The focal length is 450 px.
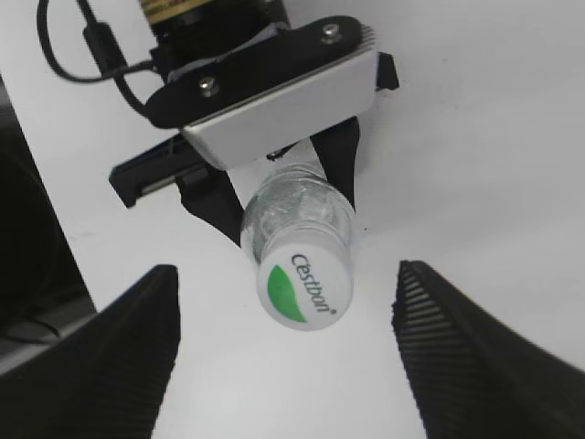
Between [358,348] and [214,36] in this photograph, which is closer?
[214,36]

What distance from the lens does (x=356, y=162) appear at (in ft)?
1.03

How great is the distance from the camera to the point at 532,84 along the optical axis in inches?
11.97

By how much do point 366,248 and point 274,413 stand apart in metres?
0.14

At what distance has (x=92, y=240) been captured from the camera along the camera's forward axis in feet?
1.07

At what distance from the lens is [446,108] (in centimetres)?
30.8

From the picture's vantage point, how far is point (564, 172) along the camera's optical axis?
0.31m

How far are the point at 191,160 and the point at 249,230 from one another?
53 mm

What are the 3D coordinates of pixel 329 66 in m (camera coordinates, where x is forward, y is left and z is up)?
(0.146, -0.011, 0.045)

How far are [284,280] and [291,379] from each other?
0.715 ft

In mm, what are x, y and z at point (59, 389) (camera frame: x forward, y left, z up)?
(68, 35, -28)

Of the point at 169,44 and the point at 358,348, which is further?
the point at 358,348

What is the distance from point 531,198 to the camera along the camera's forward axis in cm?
31.1

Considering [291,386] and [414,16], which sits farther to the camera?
[291,386]

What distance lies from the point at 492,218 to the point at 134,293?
0.904ft

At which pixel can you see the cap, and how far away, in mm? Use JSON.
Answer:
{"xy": [306, 289], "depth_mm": 140}

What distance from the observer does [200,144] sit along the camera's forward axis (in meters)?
0.15

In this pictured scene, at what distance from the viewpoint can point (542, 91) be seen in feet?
1.00
